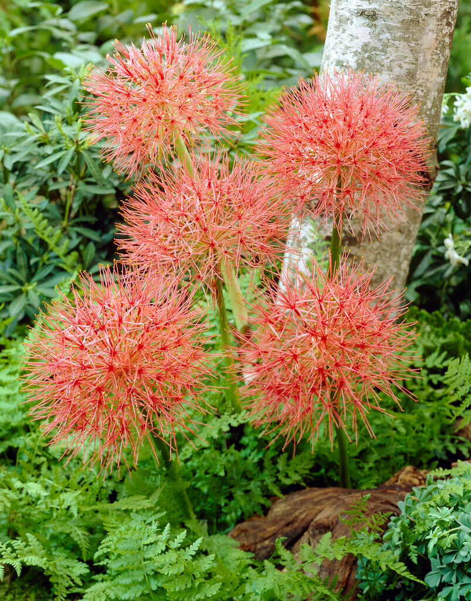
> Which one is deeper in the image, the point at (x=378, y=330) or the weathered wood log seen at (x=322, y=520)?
The weathered wood log seen at (x=322, y=520)
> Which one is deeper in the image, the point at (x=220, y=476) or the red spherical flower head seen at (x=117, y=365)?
The point at (x=220, y=476)
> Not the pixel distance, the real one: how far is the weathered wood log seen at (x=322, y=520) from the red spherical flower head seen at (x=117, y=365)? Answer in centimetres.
30.8 cm
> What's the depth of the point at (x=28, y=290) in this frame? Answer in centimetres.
115.7 cm
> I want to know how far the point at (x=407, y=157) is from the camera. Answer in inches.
31.1 in
